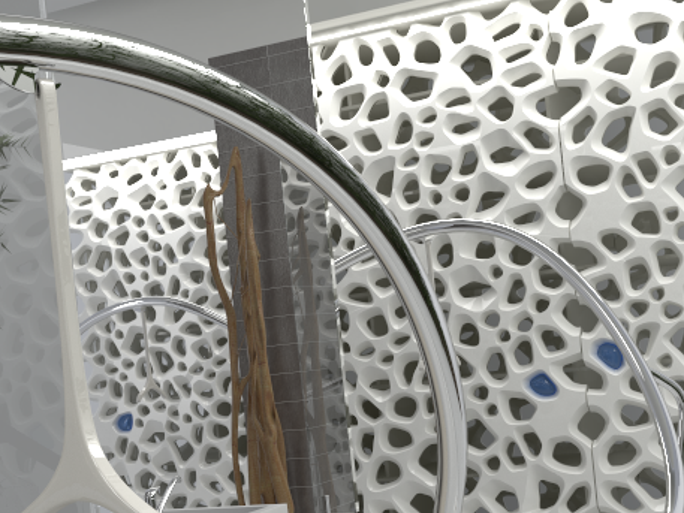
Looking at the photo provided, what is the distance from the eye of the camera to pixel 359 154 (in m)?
6.73

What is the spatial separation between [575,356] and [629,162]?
917 mm

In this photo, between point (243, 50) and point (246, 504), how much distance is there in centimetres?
152

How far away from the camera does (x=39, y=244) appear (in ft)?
8.88

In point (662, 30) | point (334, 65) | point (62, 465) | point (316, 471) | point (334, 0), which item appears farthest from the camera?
point (662, 30)

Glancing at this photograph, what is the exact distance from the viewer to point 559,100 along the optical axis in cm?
689

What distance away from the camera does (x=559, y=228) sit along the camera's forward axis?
637 centimetres

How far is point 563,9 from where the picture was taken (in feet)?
21.0

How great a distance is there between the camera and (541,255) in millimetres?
5505

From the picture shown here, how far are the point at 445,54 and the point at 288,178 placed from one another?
2.38 m

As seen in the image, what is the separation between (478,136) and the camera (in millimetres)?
6527

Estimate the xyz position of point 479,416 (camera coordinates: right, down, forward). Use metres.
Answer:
(0.66, 0.78, 6.49)

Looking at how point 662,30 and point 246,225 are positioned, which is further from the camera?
point 662,30

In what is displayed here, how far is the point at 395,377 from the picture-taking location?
6631mm

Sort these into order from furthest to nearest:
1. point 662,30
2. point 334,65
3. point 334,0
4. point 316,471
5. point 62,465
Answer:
point 662,30, point 334,65, point 334,0, point 316,471, point 62,465

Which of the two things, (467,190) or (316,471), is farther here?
(467,190)

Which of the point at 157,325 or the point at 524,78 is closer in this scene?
the point at 157,325

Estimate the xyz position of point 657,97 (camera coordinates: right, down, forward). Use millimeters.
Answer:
(1397, -698, 6229)

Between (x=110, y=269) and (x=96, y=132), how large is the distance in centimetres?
49

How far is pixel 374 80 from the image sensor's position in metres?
6.75

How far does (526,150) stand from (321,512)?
2.65m

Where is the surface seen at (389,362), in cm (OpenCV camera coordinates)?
(24, 53, 669)

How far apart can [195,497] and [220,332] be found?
58 cm
